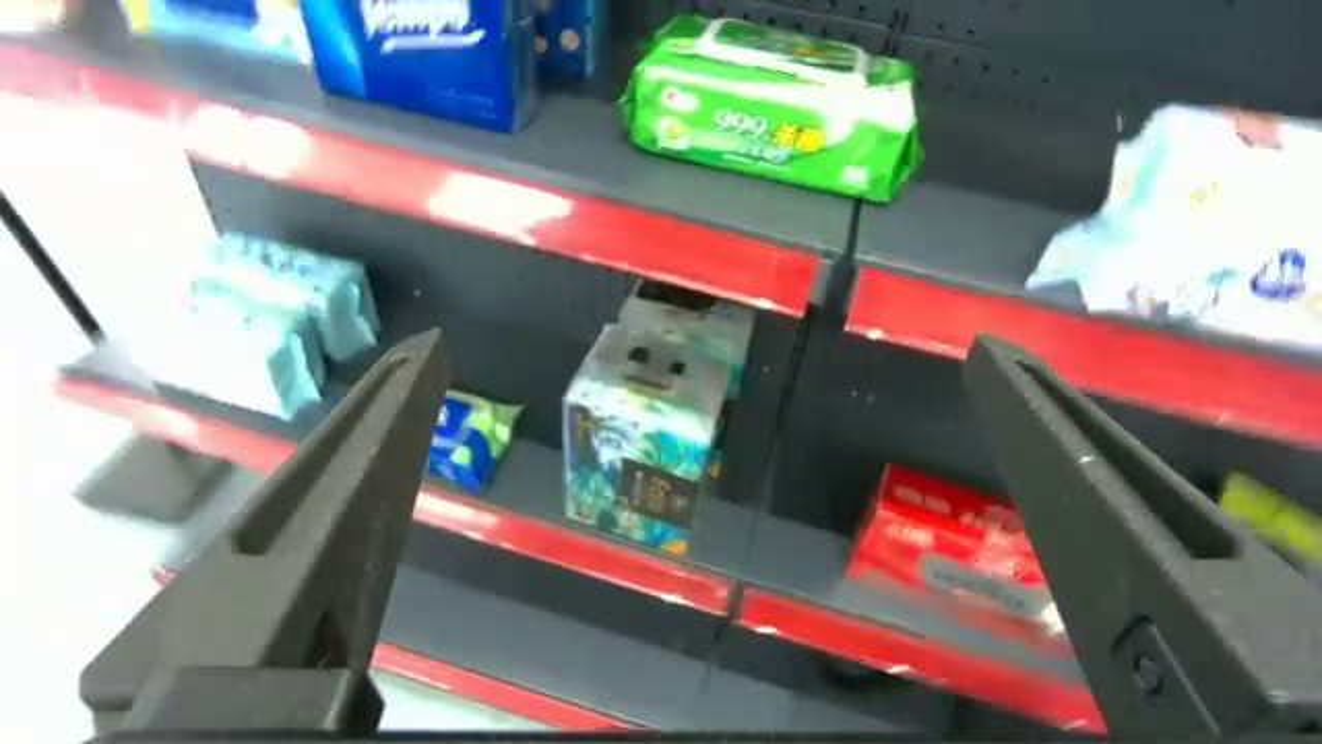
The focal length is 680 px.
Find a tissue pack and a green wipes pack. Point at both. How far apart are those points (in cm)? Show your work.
Tissue pack: at (434, 58), depth ≈ 42.7 cm
Green wipes pack: at (765, 102), depth ≈ 42.4 cm
Difference across the image ≈ 21.0 cm
Depth difference = 42.7 − 42.4 = 0.3 cm
Total distance = √(difference across the image² + depth difference²) = √(21.0² + 0.3²) = 21.0 cm
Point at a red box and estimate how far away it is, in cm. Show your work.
Pixel: (942, 540)
Edge pixels: (956, 598), (994, 496)
Span in pixels = √((994 − 956)² + (598 − 496)²) = 109 px
Real span ≈ 10.7 cm
Distance = focal length × real span ÷ span in pixels = 680 × 10.7 ÷ 109 = 66.8 cm
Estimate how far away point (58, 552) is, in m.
0.932
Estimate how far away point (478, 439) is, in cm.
67.7
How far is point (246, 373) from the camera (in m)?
0.656
